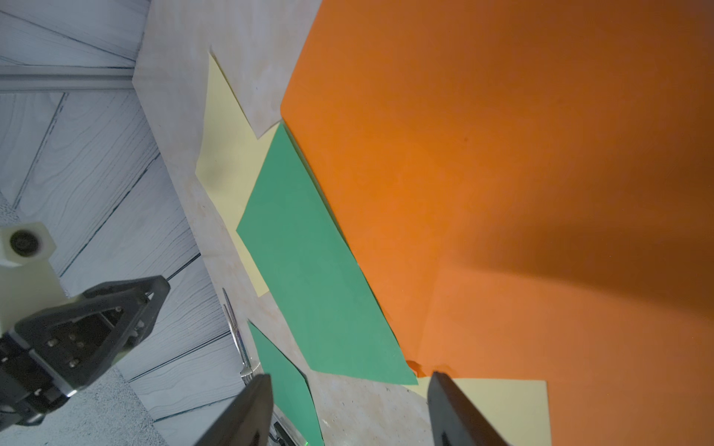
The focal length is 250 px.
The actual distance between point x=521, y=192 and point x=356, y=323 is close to 152 millimetres.
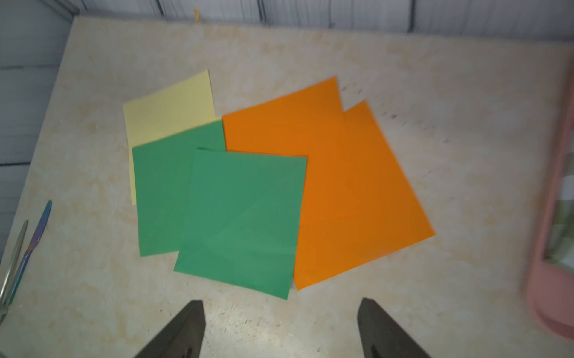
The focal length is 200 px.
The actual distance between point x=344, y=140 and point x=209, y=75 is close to 268 millimetres.
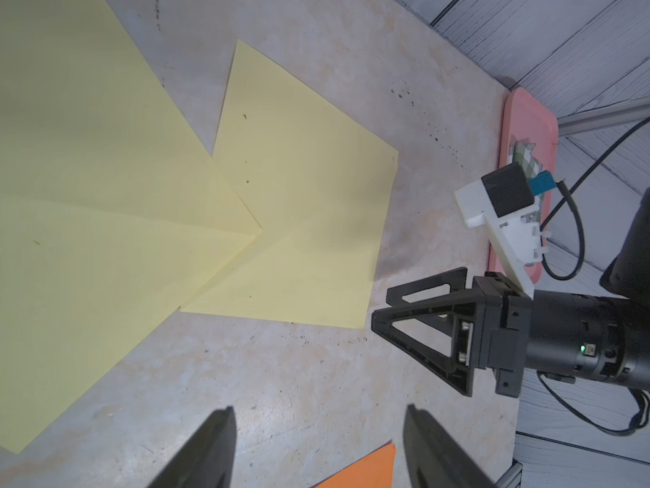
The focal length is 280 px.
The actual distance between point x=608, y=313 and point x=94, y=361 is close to 309 millimetres.
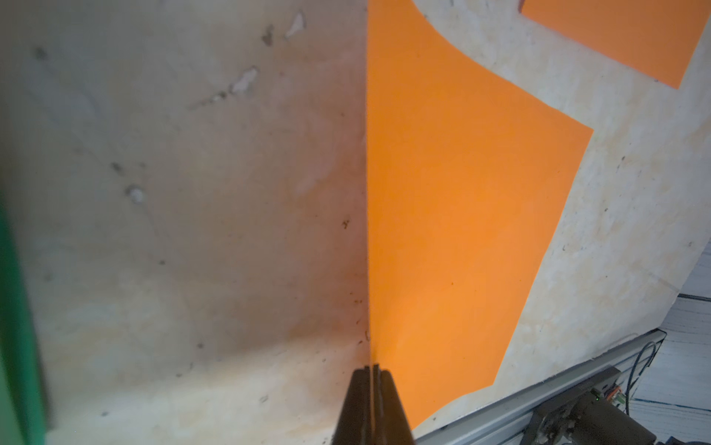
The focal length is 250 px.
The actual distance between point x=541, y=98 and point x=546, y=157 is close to 31 millimetres.
